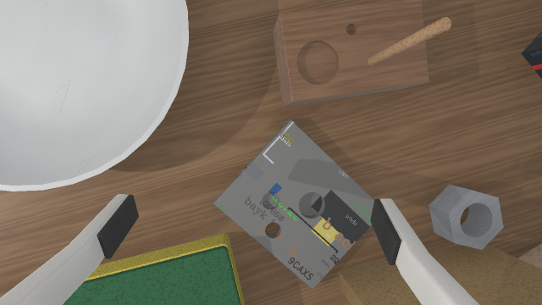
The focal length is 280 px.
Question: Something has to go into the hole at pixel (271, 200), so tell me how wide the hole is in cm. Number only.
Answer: 1.2

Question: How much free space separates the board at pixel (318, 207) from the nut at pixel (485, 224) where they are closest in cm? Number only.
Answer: 3.9

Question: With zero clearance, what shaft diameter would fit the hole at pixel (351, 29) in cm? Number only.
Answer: 0.6

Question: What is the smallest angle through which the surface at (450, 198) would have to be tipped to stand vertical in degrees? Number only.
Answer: 0

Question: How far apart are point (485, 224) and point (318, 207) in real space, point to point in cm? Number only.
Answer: 12.0

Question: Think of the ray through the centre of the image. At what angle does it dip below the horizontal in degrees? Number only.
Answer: 82

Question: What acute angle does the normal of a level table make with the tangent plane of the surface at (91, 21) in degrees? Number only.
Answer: 90

